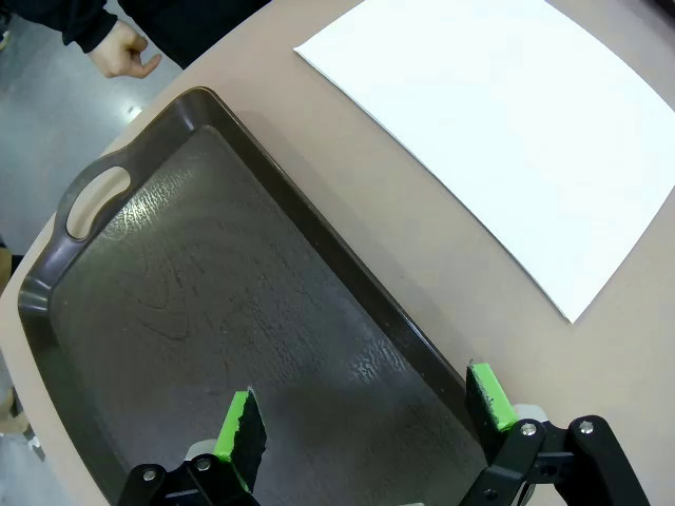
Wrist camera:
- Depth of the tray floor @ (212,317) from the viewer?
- 25.7 centimeters
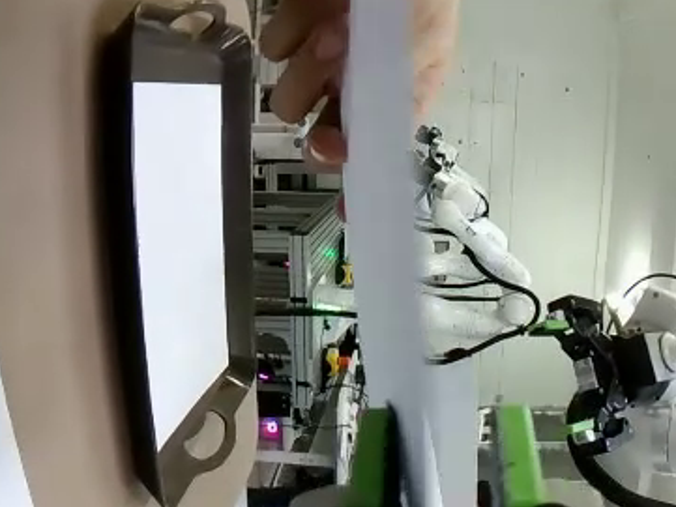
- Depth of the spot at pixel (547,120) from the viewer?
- 500.9 centimeters
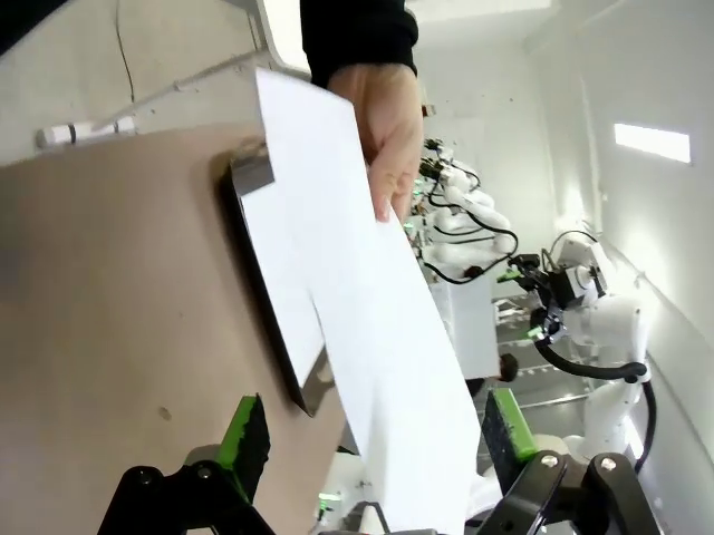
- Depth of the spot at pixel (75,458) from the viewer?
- 21.3 centimeters
